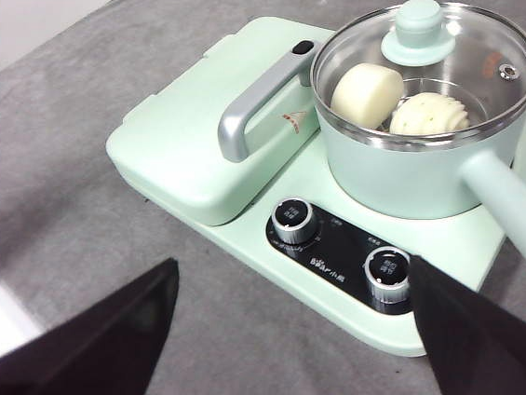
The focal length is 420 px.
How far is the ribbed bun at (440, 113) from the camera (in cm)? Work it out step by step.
Real span ≈ 5.3 cm
Endpoints: (393, 115), (467, 112)
Span in pixels = √((467 - 393)² + (115 - 112)²) = 74 px
Depth = focal length · real span / span in pixels = 420 · 5.3 / 74 = 30.1 cm
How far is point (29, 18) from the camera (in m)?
1.241
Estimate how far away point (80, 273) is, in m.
0.423
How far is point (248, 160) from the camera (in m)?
0.355
